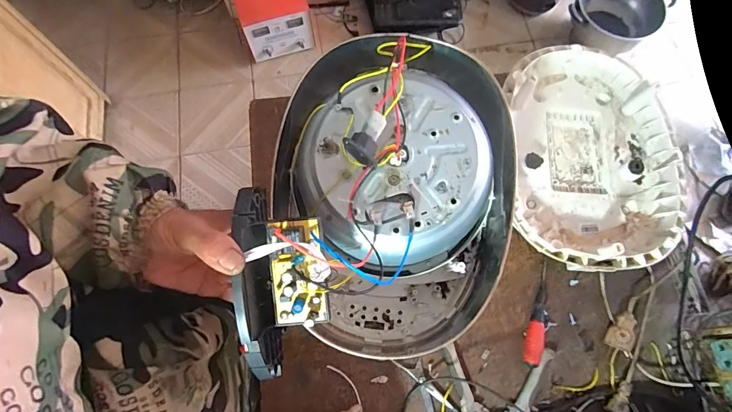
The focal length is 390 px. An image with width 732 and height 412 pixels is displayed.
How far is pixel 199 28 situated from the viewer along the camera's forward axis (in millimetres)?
1577

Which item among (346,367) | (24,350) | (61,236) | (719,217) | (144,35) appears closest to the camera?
(24,350)

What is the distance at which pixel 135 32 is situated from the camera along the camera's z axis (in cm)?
156.8

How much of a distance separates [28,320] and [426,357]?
17.13 inches

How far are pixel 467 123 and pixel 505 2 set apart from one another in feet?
5.010

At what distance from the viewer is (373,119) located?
0.369 meters

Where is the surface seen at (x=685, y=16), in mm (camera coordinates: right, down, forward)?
(1330, -787, 1620)

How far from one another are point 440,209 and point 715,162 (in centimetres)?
165.7

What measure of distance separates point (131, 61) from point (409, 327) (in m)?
1.581

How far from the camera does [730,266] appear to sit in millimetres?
1296

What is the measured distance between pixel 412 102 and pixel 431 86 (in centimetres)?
3.1

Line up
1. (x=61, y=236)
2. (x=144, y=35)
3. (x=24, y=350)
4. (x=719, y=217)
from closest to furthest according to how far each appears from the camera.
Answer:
(x=24, y=350) < (x=61, y=236) < (x=719, y=217) < (x=144, y=35)

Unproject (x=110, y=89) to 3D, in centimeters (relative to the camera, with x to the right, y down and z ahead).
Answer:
(-94.8, -43.5, 144.7)

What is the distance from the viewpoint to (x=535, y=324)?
51.7 centimetres

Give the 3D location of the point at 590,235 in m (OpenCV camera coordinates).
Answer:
(0.320, 0.043, 0.555)

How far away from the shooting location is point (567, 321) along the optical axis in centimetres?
53.8

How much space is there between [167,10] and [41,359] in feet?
5.733

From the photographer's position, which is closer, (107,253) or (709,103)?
(107,253)

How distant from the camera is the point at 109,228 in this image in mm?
298

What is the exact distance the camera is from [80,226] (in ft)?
0.993

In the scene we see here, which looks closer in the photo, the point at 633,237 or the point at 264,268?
the point at 264,268

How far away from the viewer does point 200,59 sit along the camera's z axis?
5.107 ft

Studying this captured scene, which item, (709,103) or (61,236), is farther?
(709,103)
